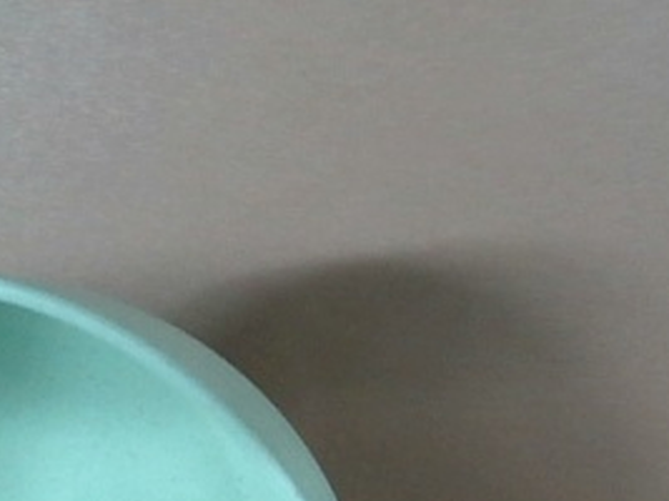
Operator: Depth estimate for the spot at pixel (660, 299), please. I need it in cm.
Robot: approx. 21.0cm
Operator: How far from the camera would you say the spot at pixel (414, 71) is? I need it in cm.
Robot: approx. 21.7cm
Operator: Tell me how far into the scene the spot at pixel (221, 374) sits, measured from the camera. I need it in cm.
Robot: approx. 15.4cm
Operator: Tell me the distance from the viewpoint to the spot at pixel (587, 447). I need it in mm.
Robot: approx. 218mm
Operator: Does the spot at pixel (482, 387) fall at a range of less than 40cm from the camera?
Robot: yep
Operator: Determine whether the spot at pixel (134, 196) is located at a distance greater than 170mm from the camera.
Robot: yep
